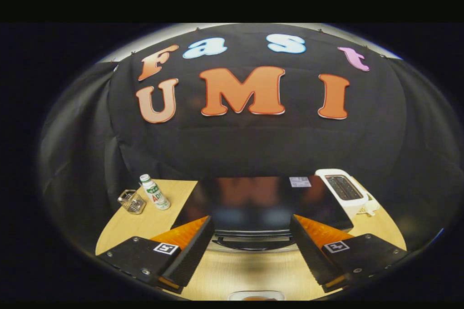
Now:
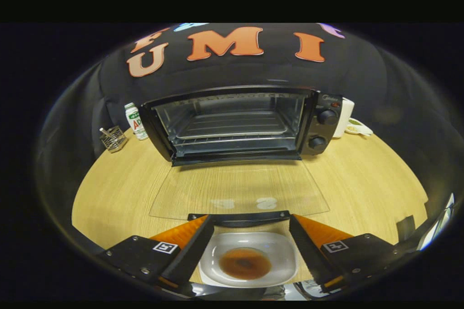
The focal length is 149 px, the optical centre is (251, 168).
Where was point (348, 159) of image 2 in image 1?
hidden
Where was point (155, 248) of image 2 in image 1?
on the gripper
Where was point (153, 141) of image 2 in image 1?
hidden
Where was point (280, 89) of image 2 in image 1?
hidden
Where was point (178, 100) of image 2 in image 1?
hidden
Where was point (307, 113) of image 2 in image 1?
hidden
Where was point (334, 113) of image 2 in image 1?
hidden
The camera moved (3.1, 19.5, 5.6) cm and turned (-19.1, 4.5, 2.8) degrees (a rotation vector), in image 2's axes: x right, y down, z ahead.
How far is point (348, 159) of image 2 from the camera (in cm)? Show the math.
Same point in image 1: hidden, so can't triangulate
Depth ≈ 34.9 cm
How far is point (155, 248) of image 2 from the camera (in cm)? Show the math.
Same point in image 1: it moves with the camera, so can't triangulate
Depth ≈ 6.8 cm
